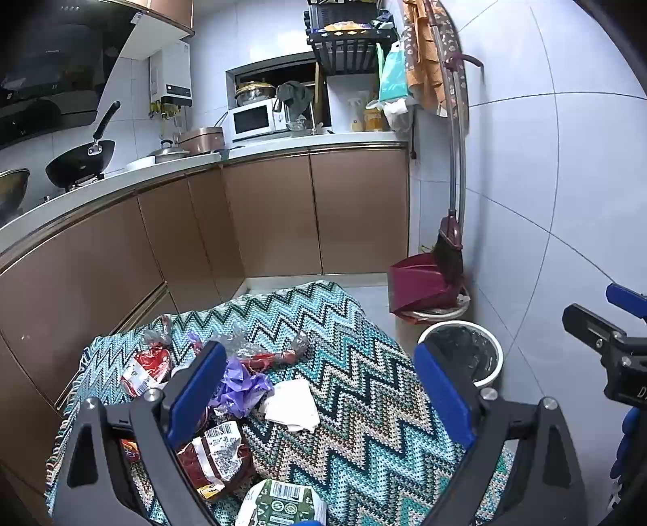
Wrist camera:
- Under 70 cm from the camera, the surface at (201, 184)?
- no
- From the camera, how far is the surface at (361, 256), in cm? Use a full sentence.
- From the lens, the surface at (361, 256) is about 125.9 cm away.
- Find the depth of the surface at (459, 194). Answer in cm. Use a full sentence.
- The surface at (459, 194) is at a depth of 66.2 cm.
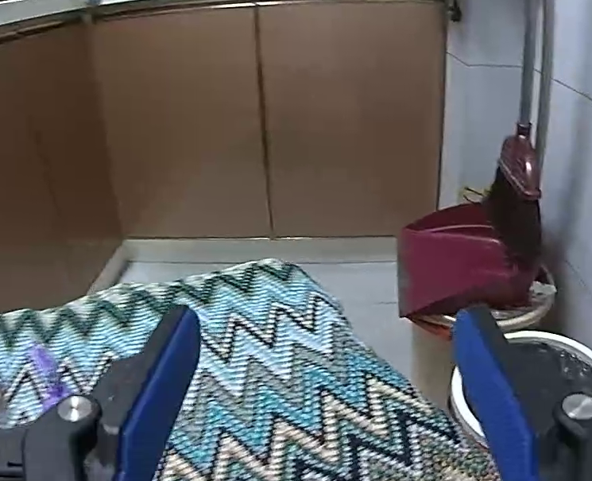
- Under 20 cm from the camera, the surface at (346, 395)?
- no
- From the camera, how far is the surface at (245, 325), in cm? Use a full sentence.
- From the lens, the surface at (245, 325) is about 46.2 cm away.
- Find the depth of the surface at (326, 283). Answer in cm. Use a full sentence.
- The surface at (326, 283) is at a depth of 131.1 cm.
